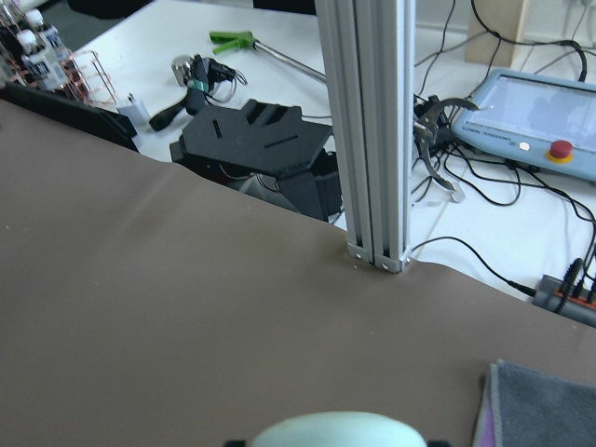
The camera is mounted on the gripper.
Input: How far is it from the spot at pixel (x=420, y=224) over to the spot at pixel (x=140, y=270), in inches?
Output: About 16.0 inches.
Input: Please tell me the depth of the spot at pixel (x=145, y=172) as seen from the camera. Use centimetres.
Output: About 68.8 centimetres.
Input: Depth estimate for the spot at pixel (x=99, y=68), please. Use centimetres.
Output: About 114.5 centimetres.
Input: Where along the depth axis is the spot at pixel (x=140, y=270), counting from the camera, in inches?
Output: About 21.9 inches.
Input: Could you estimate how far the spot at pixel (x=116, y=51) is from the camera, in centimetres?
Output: About 122.8 centimetres.
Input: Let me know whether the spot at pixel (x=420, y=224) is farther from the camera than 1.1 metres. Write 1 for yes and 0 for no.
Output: 0
